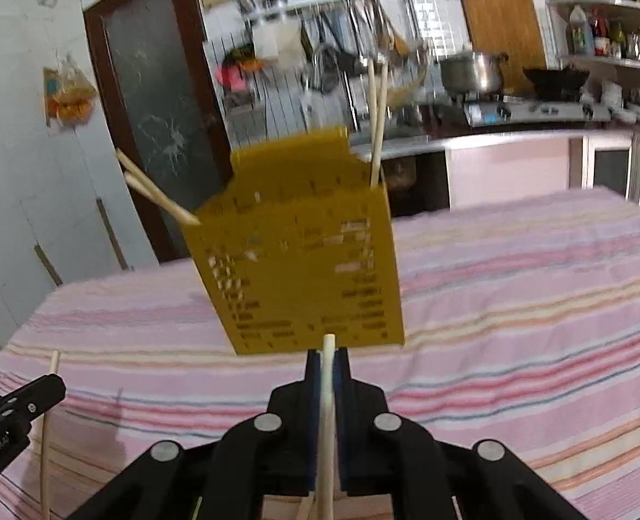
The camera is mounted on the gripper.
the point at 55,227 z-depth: 1.235m
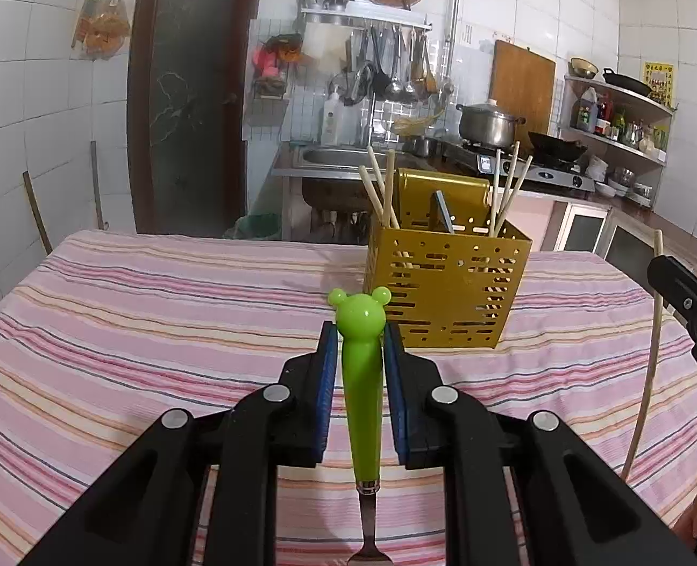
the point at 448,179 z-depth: 0.327m
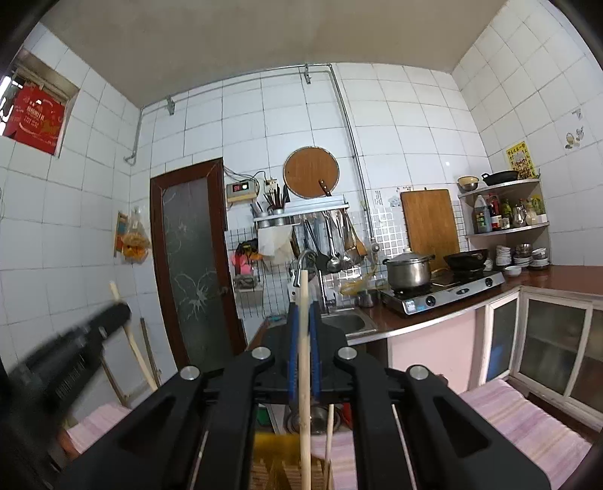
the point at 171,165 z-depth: 1.520m
